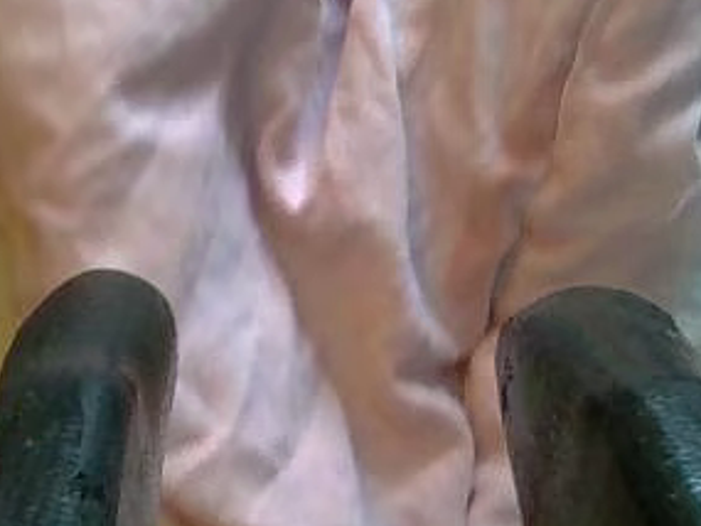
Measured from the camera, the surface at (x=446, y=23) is 248 mm away.
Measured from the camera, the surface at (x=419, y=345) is 240 mm away.
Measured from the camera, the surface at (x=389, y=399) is 236 mm away.
